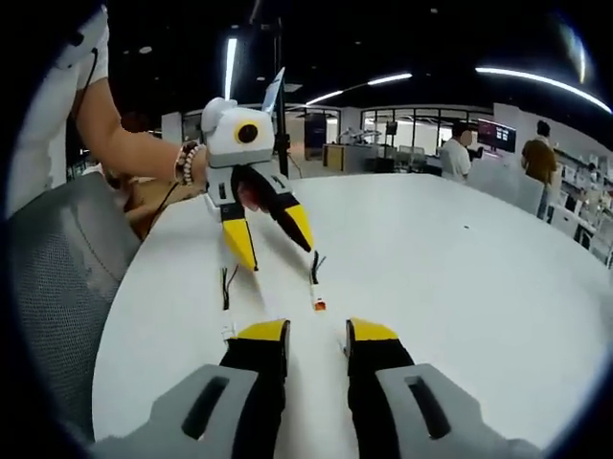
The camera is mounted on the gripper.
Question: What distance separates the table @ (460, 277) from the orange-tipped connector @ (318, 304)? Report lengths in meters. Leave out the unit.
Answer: 0.177

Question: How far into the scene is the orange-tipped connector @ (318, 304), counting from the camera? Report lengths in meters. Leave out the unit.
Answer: 0.170

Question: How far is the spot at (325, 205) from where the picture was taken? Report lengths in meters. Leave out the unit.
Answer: 0.430

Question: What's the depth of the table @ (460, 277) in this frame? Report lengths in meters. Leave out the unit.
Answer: 0.196

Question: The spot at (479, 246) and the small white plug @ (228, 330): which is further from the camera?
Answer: spot at (479, 246)

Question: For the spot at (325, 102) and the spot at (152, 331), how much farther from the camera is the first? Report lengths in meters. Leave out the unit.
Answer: 5.210

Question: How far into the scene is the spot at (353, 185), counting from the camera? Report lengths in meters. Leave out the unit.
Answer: 0.590

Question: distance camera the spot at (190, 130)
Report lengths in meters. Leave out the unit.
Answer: 4.359

